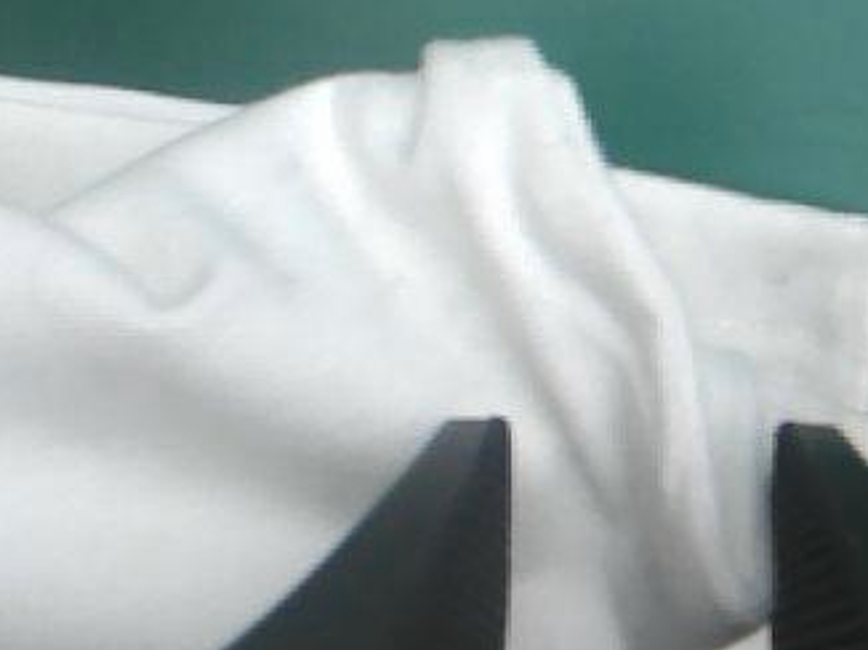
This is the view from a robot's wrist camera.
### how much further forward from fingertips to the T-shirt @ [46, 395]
About 0.006 m

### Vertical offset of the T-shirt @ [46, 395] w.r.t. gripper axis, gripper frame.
0.009 m up

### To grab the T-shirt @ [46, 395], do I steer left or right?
Left

